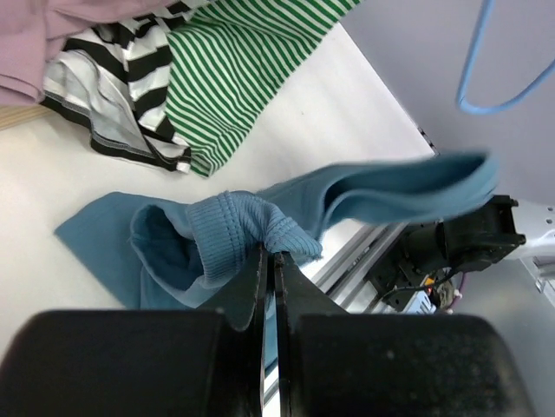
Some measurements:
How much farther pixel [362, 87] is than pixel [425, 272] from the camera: one hundred thirty millimetres.
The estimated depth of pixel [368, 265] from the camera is four hundred sixty-four millimetres.
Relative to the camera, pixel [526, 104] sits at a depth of five hundred eighty-seven millimetres.
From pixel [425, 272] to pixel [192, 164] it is three hundred fifty-two millimetres.
